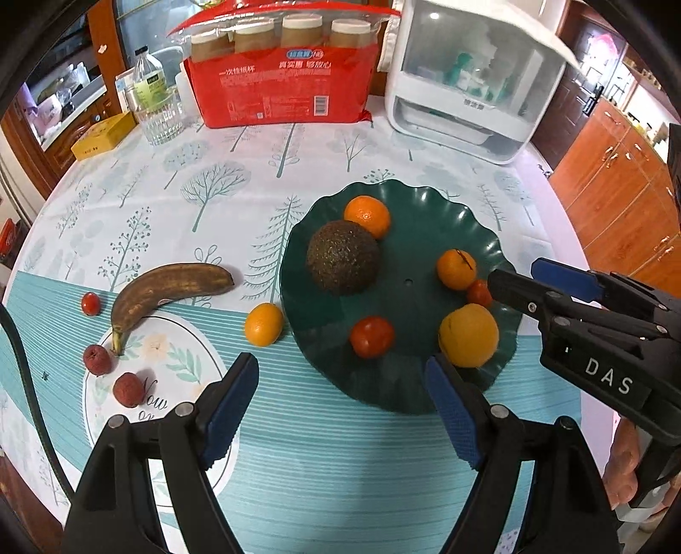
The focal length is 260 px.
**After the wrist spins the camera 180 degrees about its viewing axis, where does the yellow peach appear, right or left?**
Left

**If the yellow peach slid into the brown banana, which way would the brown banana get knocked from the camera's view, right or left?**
Left

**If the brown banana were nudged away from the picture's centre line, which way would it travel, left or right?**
Left

